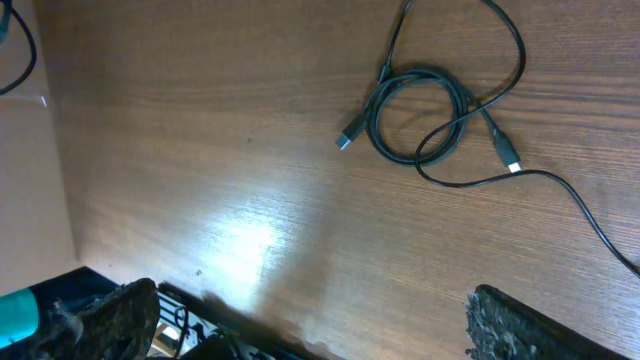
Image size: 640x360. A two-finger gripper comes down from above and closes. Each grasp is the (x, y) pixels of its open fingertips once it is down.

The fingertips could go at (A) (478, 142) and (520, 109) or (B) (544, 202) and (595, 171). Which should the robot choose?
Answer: B

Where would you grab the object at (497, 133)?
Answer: [[508, 191], [551, 153]]

